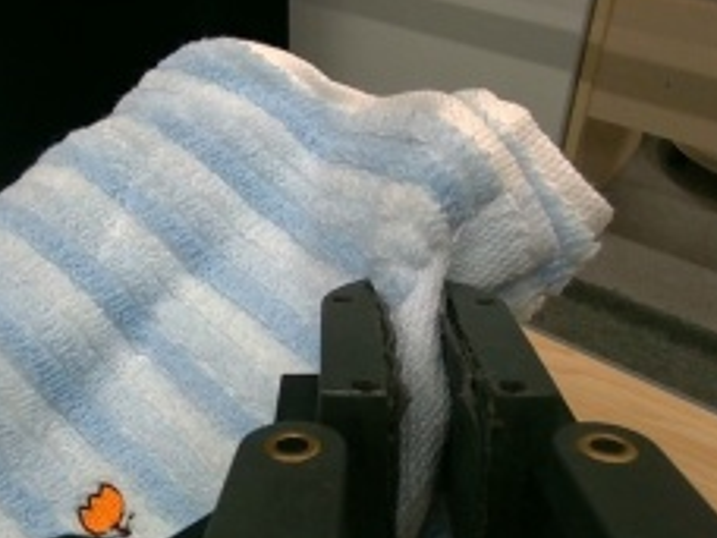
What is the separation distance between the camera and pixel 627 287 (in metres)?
1.442

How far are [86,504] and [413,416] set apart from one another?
49mm

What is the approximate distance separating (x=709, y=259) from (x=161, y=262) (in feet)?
5.303

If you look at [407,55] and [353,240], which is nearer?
[353,240]

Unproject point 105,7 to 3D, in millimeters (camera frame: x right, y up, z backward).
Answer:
(-491, 506, -1332)

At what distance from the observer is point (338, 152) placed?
0.425ft

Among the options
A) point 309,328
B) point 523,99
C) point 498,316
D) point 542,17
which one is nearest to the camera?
point 498,316

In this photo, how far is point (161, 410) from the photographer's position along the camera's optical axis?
0.107 metres

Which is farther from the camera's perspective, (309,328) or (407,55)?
(407,55)

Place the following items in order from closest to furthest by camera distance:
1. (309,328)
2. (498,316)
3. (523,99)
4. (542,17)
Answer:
(498,316) → (309,328) → (542,17) → (523,99)

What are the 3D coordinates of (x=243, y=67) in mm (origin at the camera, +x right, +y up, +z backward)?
(-25, 43, -148)

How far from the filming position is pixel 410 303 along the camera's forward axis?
98 millimetres

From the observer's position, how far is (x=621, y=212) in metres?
1.664

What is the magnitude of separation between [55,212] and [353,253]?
2.22 inches

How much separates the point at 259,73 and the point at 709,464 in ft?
1.219

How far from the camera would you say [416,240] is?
10.4cm

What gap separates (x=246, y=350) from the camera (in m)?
0.113

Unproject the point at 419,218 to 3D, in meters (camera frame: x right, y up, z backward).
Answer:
(0.009, 0.008, -0.105)

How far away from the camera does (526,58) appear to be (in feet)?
4.403

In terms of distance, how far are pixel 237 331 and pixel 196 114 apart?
5.0cm

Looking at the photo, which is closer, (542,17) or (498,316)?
(498,316)

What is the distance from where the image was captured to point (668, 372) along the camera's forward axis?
1296 millimetres
